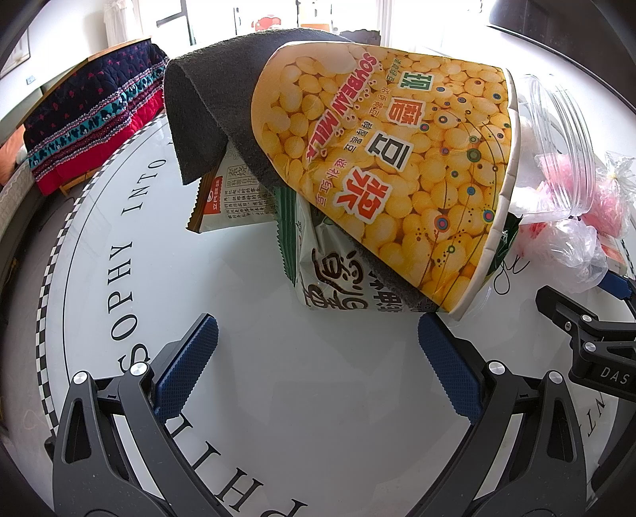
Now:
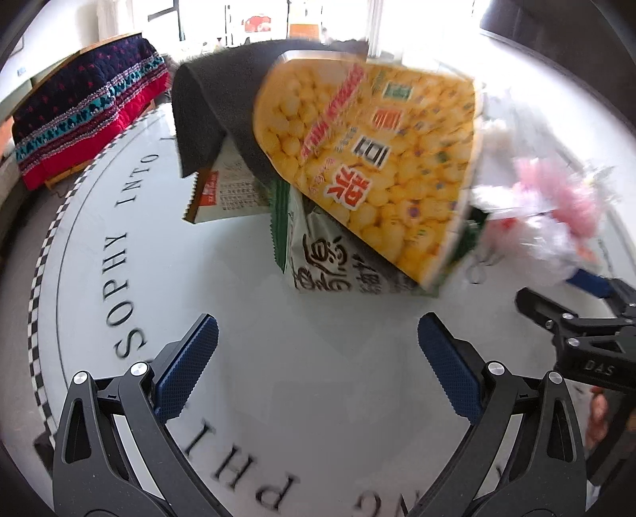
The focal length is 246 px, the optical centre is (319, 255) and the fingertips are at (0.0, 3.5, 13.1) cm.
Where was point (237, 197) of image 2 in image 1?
[243, 204]
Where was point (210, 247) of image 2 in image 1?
[216, 257]
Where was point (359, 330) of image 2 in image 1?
[373, 345]
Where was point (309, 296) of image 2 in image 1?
[320, 312]
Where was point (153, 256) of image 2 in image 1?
[158, 267]
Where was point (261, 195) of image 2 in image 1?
[268, 202]
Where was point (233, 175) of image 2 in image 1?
[238, 180]
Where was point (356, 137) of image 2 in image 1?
[370, 133]
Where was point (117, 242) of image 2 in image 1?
[123, 252]
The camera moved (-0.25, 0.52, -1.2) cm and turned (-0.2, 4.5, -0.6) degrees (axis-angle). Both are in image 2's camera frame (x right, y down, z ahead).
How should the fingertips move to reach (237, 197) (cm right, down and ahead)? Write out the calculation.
Same point in image 1: (243, 204)
Lens distortion: small
Corrected for the turn = (243, 204) rotated by (0.2, -4.5, 0.6) degrees = (222, 201)
Parallax in x = 222 − 237 = -15 px
Pixels from centre = 222 − 319 = -97 px
Depth = (focal length × move right − pixels from centre × move ahead) ÷ parallax = (246 × (-0.25) − (-97) × (-1.2)) ÷ (-15) = (-61.5 − 116.4) ÷ (-15) = -177.9 ÷ (-15) = 11.9 cm
Right of the camera ≈ -4.2 cm
Down from the camera ≈ -3.0 cm
Offset = (right, down, depth) − fingertips = (-4.2, -3.0, 11.9) − (0.0, 3.5, 13.1) = (-4.2, -6.5, -1.2) cm
Between the fingers? no
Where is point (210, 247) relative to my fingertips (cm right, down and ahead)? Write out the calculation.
Same point in image 1: (216, 257)
Lens distortion: too large to triangulate
Depth ≈ 13.8 cm
Right of the camera ≈ -6.6 cm
Down from the camera ≈ -0.5 cm
Offset = (right, down, depth) − fingertips = (-6.6, -0.5, 13.8) − (0.0, 3.5, 13.1) = (-6.6, -4.0, 0.7) cm
Between the fingers? no
